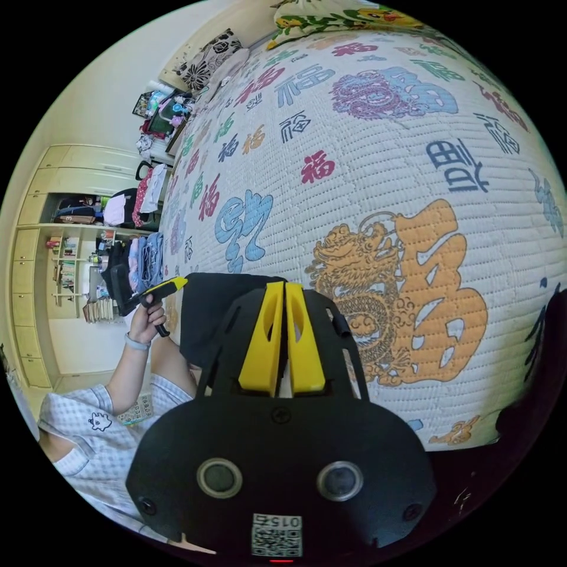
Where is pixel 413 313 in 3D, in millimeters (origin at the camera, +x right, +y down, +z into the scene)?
(105, 21, 108)

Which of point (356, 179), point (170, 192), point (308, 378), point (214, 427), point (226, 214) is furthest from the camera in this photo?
point (170, 192)

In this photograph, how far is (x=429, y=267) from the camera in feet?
0.329

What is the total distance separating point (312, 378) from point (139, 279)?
77.8 centimetres

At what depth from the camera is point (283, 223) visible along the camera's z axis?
0.193 m

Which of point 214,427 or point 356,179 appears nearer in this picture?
point 214,427

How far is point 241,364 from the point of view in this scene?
6.5 centimetres

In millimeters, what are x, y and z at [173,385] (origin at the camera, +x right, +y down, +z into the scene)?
(-355, 313, 409)

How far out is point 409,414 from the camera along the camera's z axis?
0.327 ft

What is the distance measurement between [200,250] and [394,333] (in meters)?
0.375

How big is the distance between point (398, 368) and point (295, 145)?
0.930 ft

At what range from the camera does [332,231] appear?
0.153 m

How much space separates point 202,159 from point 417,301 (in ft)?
2.004

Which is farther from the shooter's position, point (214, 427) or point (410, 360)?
point (410, 360)

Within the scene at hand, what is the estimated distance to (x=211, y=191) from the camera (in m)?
0.315

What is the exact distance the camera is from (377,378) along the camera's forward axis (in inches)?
4.92

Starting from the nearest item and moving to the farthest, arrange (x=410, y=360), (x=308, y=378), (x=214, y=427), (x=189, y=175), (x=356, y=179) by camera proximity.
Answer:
(x=214, y=427), (x=308, y=378), (x=410, y=360), (x=356, y=179), (x=189, y=175)

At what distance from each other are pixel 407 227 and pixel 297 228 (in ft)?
0.373

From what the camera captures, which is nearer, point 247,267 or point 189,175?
point 247,267

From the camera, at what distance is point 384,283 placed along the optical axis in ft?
0.407

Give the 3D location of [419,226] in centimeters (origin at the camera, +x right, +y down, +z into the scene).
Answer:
(11.1, -5.1, 10.3)

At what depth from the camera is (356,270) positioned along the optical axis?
13.9cm

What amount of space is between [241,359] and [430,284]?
142 millimetres
